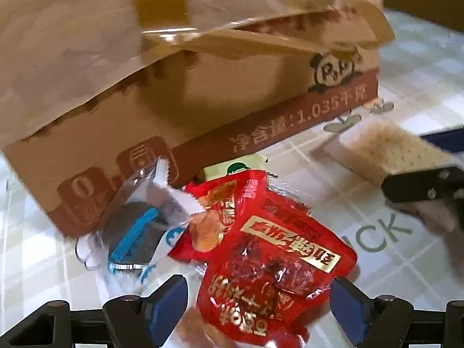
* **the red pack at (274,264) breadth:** 5.9 centimetres
